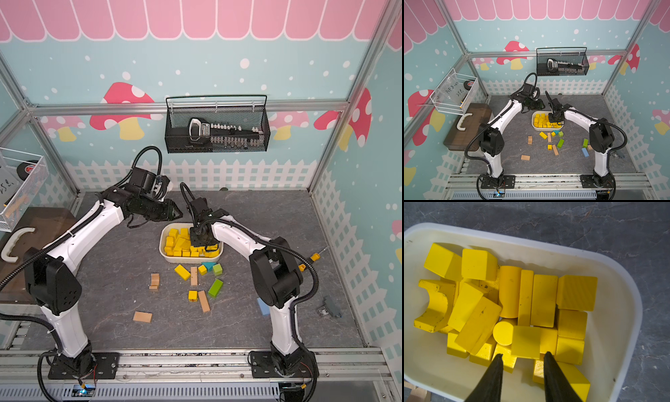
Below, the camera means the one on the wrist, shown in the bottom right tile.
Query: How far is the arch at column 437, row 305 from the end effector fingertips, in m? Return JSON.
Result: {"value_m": 0.136}
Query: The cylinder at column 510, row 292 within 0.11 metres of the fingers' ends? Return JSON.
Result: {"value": true}
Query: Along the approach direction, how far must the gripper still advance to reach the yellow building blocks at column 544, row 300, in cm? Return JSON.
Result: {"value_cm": 5.8}
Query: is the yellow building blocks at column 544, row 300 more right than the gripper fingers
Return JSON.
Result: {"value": true}
